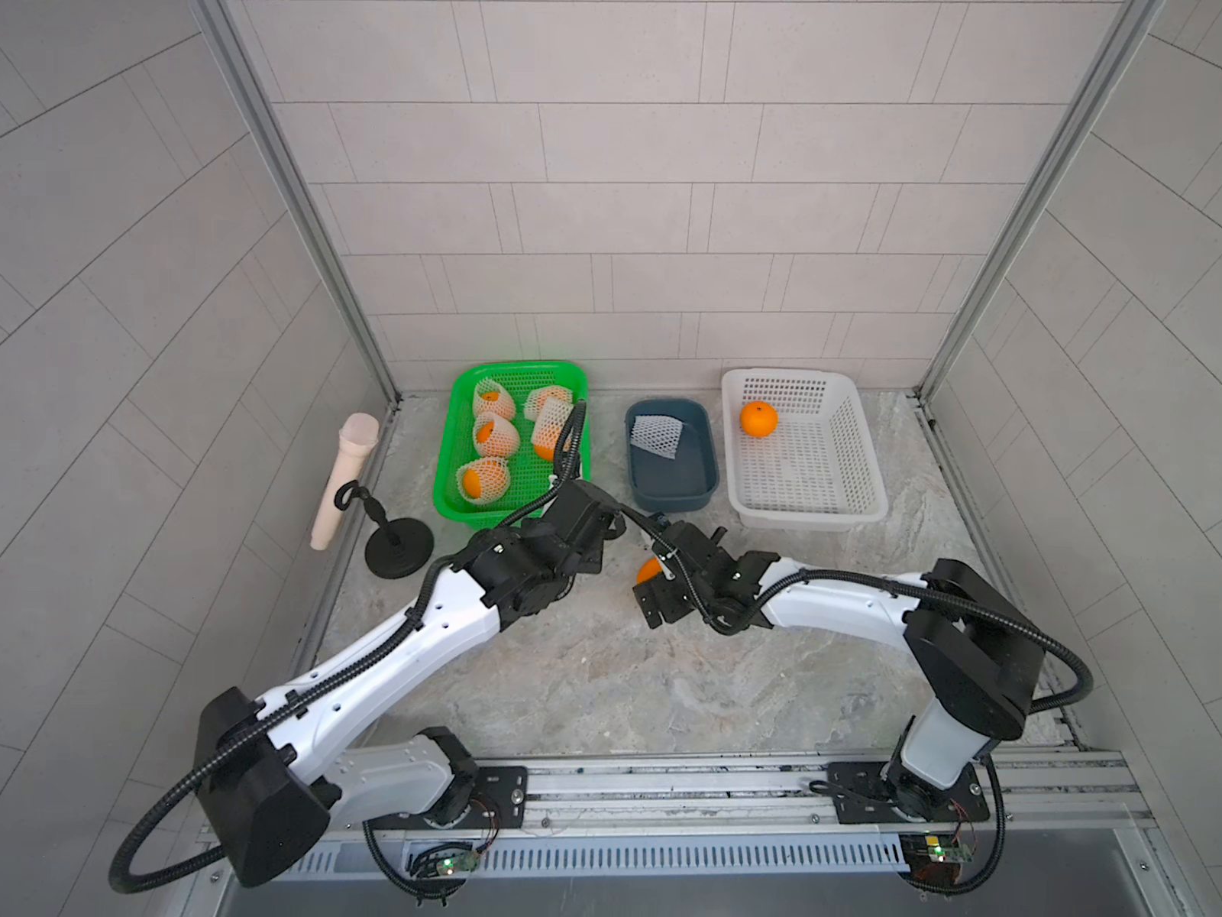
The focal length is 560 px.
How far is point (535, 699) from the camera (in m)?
0.823
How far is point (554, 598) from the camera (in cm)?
55.3
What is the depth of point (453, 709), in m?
0.813
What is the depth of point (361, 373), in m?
1.168
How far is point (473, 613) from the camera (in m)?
0.477
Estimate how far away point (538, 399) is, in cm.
111.9
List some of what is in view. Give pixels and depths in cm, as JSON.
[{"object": "orange front right", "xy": [758, 419], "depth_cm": 112.2}, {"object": "white foam net", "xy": [658, 434], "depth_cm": 108.8}, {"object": "beige microphone", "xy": [358, 432], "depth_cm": 76.3}]
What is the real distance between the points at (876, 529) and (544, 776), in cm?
67.7
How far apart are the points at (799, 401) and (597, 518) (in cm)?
71.6
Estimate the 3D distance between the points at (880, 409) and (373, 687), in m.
1.088
